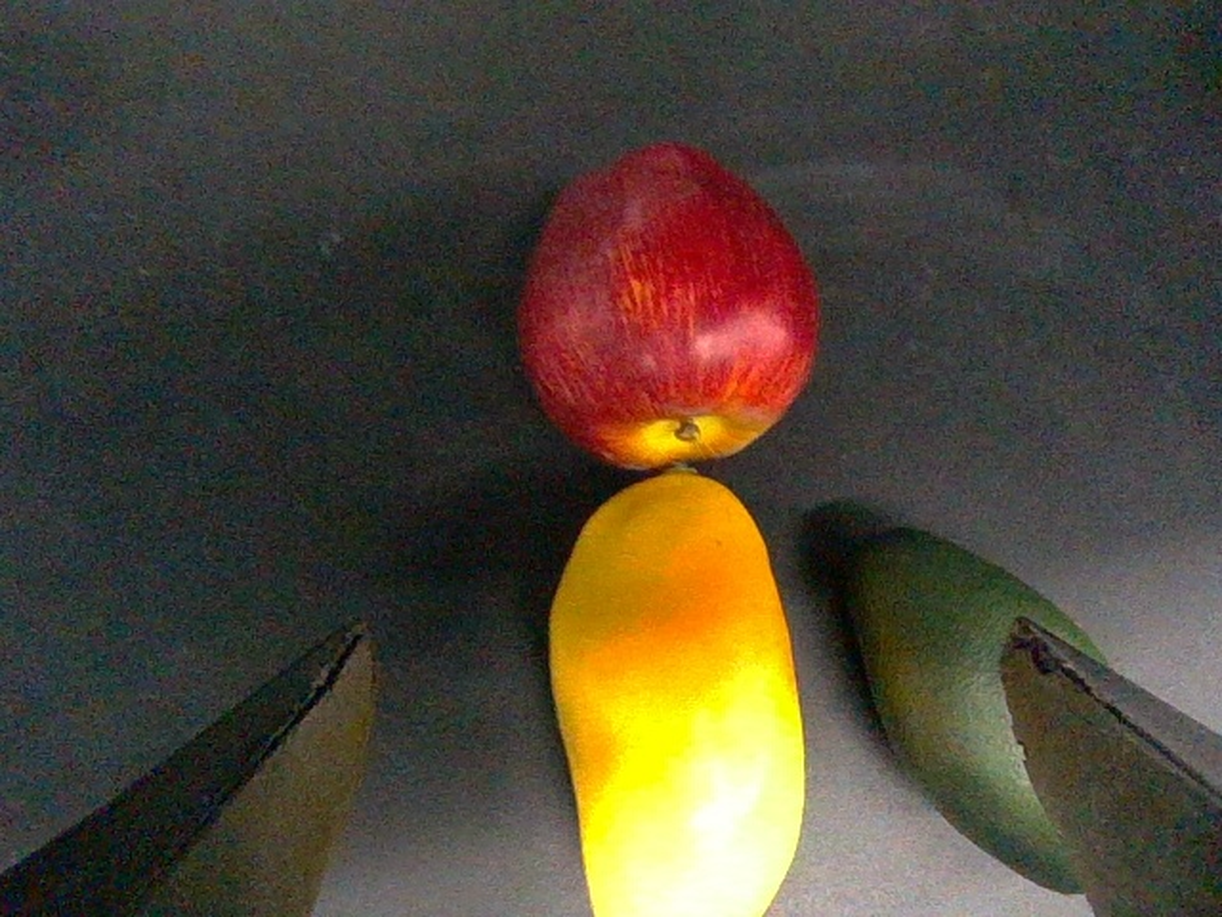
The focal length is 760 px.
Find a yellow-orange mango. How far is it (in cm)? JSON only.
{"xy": [678, 709], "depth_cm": 16.5}
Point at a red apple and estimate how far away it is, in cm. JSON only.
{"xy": [667, 306], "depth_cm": 16.9}
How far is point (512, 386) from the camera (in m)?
0.23
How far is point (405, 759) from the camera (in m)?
0.20
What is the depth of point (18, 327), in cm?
22.7
